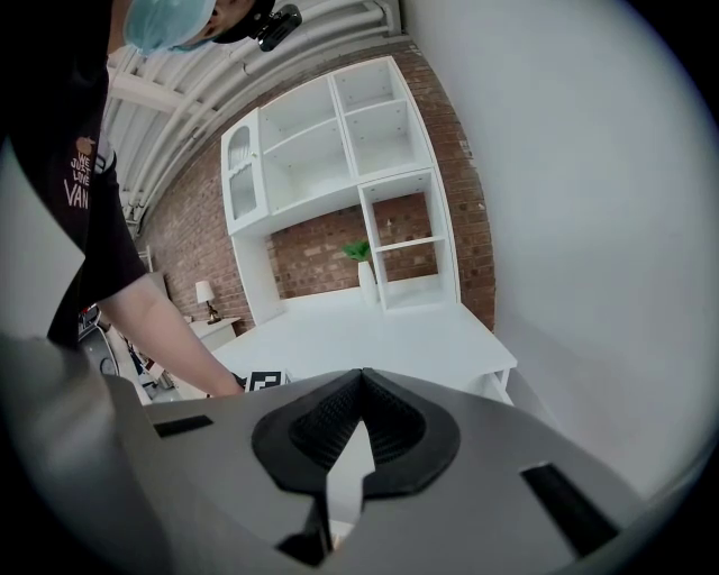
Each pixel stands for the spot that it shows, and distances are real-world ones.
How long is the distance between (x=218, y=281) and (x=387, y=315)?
1.567m

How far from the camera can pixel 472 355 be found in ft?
1.039

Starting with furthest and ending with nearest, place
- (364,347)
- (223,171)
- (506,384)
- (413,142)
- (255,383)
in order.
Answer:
(223,171)
(413,142)
(364,347)
(506,384)
(255,383)

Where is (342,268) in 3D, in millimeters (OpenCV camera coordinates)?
(-109, -107, 1006)

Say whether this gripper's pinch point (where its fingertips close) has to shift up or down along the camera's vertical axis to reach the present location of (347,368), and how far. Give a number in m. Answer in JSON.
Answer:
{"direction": "down", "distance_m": 0.145}

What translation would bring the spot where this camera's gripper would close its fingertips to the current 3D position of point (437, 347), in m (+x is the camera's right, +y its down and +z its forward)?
(0.197, 0.097, 0.275)

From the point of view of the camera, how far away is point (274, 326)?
817 millimetres

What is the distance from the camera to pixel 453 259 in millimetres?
571

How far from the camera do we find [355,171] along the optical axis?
0.572 metres

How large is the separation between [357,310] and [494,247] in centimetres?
80.9

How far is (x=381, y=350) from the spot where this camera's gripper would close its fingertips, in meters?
0.350

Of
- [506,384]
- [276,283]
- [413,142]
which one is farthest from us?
[276,283]

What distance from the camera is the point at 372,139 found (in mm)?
719

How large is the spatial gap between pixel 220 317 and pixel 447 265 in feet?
6.361

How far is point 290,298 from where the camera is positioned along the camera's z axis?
1.136 metres

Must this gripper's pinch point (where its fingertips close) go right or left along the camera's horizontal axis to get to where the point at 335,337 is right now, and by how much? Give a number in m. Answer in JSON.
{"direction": "left", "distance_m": 0.079}

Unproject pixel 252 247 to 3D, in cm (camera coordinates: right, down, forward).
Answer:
(-64.1, -23.3, 89.3)

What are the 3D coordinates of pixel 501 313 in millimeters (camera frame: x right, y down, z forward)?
(801, 154, 788)

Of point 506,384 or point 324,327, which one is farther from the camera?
point 324,327

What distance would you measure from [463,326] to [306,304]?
2.858 ft

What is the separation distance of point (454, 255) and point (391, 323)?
0.340 m

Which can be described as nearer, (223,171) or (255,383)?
(255,383)

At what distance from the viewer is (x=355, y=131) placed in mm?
638

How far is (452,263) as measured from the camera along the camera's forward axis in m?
0.575

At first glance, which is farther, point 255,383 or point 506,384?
point 506,384

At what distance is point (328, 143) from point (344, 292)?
2.629ft

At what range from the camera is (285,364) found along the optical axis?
1.476 feet
